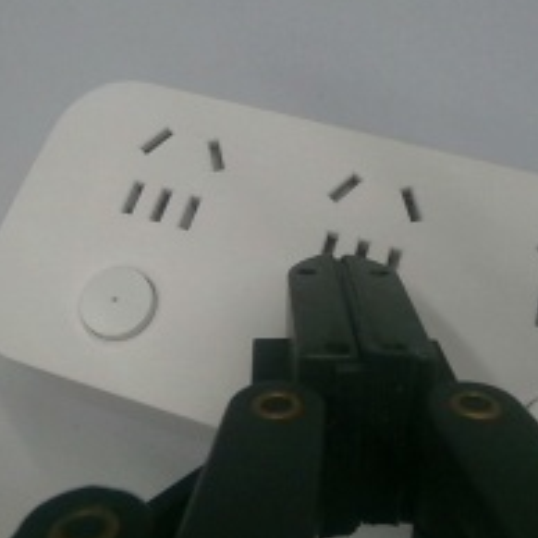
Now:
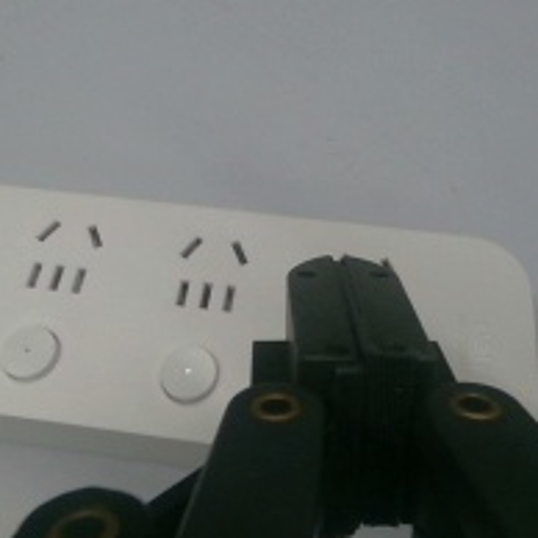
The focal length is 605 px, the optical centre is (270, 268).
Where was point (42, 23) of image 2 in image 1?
out of view
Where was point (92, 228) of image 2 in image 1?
[406, 191]
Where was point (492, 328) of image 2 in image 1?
out of view
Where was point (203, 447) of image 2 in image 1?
out of view
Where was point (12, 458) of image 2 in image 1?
hidden
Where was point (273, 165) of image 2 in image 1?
out of view
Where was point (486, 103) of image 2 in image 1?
out of view
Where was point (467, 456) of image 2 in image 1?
on the gripper
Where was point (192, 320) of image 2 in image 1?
out of view
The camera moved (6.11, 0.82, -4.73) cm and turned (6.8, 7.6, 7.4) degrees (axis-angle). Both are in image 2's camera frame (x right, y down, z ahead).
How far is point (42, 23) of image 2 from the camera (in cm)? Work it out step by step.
In image 1: out of view, so can't triangulate
Depth by eye ≈ 26.0 cm
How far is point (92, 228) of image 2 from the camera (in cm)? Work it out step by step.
In image 1: (406, 191)
Lens distortion: small
Without the rotation = (406, 191) rotated by (-6.8, -7.6, -7.4) degrees = (317, 253)
Shift in x = 317 − 92 = 225 px
Pixels from centre = 317 − 270 = 47 px
Depth = (focal length × move right − pixels from centre × move ahead) ÷ shift = (605 × 6.11 − 47 × (-4.73)) ÷ 225 = (3696.55 − (-222.31)) ÷ 225 = 3918.86 ÷ 225 = 17.4 cm
